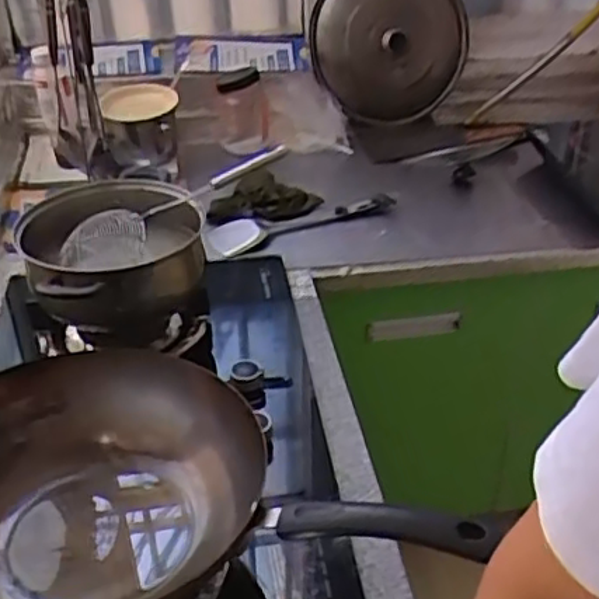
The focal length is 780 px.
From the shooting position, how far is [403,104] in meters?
1.61

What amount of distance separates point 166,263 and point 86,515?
12.45 inches

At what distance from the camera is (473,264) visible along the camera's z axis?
123.6 centimetres

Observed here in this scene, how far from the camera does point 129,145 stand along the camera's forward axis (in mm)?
1377

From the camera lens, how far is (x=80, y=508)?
2.442 feet

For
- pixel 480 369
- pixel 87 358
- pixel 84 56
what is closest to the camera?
pixel 87 358

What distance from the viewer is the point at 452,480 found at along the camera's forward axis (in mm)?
1512

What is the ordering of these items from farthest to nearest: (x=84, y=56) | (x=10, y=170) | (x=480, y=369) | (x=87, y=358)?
(x=10, y=170) > (x=480, y=369) > (x=84, y=56) > (x=87, y=358)

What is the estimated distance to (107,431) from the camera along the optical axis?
0.80 meters

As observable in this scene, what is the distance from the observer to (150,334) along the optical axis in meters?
1.04

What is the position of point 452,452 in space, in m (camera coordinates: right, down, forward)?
(0.293, 0.293, 1.481)

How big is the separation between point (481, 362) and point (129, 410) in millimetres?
780

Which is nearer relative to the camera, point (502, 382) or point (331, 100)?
point (502, 382)

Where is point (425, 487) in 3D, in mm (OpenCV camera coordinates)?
(248, 370, 1521)

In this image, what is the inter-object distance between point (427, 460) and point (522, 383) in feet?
0.78

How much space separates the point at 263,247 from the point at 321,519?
71.4 centimetres

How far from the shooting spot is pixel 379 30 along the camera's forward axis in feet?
5.06

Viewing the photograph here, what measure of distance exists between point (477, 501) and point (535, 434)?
0.685 ft

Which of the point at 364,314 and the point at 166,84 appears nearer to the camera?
the point at 364,314

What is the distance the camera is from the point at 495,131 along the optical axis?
1.56m

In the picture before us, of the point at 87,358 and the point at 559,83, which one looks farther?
the point at 559,83

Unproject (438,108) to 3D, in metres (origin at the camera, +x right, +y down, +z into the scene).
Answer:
(0.287, -0.394, 1.622)

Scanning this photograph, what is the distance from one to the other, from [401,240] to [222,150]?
1.476 ft
